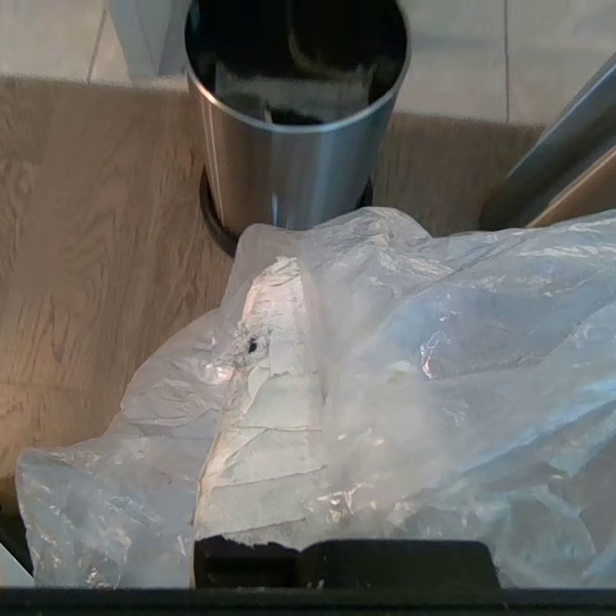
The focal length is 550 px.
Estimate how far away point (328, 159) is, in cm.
50.5
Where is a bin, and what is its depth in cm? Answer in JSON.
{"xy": [298, 61], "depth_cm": 61.9}
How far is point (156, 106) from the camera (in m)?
0.81
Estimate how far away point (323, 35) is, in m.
0.58
